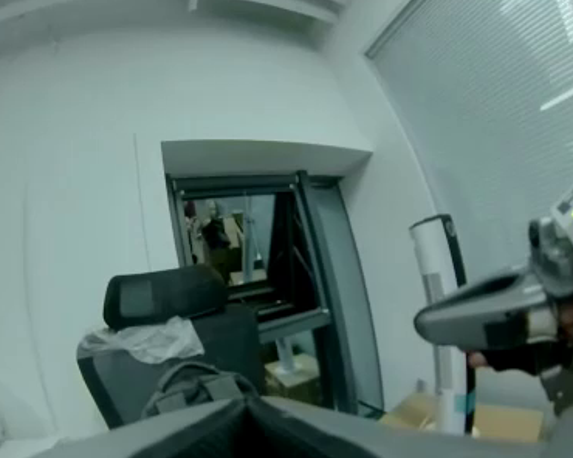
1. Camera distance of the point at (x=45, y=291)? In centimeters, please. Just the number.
56.7
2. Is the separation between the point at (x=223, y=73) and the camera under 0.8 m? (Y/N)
N
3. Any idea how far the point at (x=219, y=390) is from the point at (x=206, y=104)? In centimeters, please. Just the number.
128.1
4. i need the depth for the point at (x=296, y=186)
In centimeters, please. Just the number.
158.1
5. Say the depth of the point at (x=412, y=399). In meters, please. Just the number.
1.076
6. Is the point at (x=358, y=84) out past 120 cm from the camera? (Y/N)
Y
